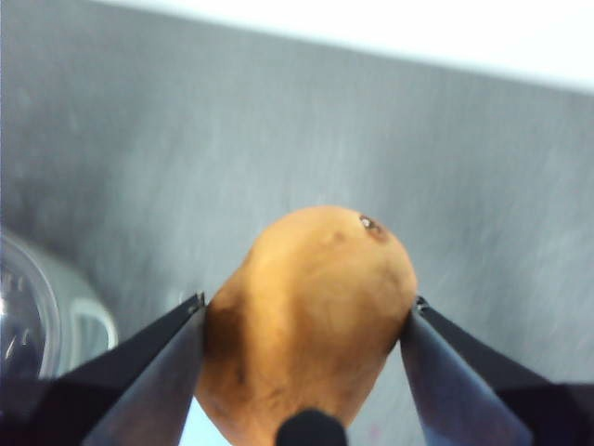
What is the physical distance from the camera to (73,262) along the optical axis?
1.554 ft

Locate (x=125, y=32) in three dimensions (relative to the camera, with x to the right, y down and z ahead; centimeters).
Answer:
(-25.4, -26.9, 59.9)

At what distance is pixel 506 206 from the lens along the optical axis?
54.3 cm

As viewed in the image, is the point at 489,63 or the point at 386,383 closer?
the point at 386,383

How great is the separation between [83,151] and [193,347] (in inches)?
19.58

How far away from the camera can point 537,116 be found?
23.68 inches

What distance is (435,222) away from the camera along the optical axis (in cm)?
52.7

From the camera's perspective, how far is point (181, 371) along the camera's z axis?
0.103m

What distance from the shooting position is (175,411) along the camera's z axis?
10.2cm

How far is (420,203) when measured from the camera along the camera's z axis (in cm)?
53.4

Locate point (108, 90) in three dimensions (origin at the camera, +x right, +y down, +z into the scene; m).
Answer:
(-0.262, -0.175, 0.561)

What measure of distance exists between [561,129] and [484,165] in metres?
0.139

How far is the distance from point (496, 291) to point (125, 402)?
499 millimetres

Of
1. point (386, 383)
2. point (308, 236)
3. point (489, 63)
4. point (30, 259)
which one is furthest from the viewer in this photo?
point (489, 63)

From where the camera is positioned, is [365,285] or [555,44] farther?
[555,44]

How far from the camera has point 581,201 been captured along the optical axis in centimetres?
55.5

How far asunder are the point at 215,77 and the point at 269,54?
87 mm
